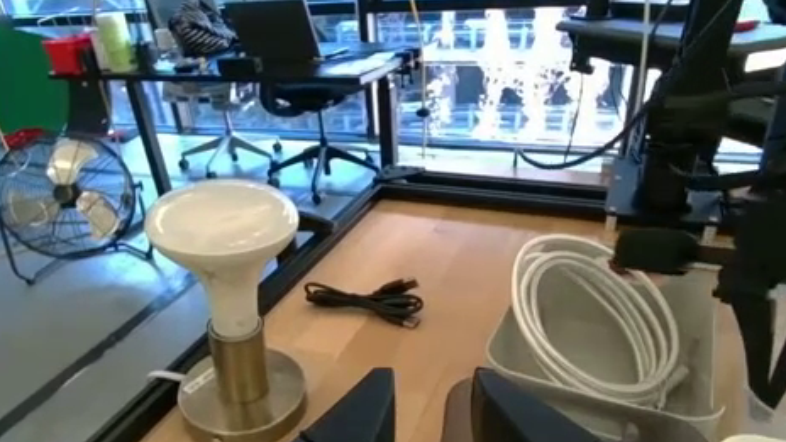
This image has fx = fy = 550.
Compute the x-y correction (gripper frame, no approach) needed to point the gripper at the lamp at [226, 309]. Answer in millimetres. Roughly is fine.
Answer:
left 114, down 78
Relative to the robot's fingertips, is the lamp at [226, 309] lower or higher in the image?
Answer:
higher
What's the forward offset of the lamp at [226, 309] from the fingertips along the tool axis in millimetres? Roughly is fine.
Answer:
245
